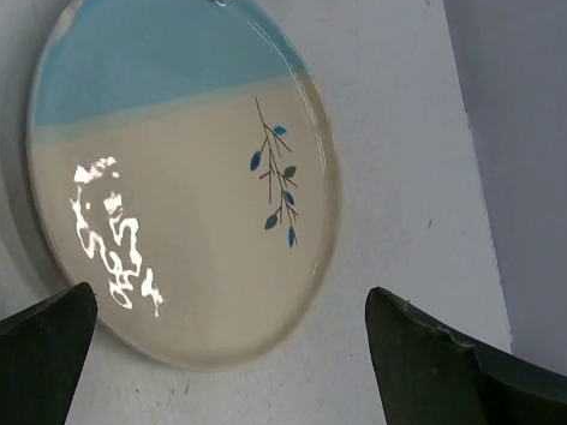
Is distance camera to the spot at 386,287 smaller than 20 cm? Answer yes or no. No
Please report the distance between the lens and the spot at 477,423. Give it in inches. 3.1
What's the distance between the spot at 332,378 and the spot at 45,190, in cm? 22.6
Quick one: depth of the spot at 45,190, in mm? 189
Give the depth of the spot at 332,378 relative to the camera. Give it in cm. 32.2
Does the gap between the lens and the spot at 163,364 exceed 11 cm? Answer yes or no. Yes
